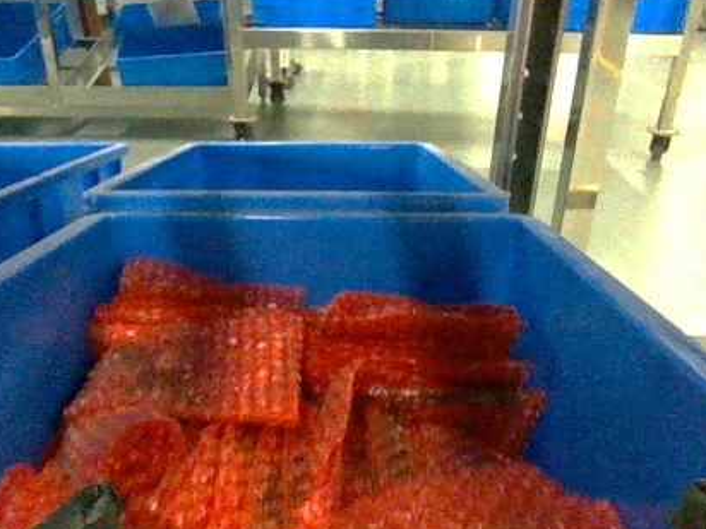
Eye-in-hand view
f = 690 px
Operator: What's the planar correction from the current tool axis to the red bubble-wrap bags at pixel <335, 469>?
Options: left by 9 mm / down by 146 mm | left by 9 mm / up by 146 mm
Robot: left by 9 mm / down by 146 mm
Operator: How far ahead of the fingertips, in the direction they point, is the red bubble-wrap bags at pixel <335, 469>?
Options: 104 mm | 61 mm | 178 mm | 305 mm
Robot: 178 mm
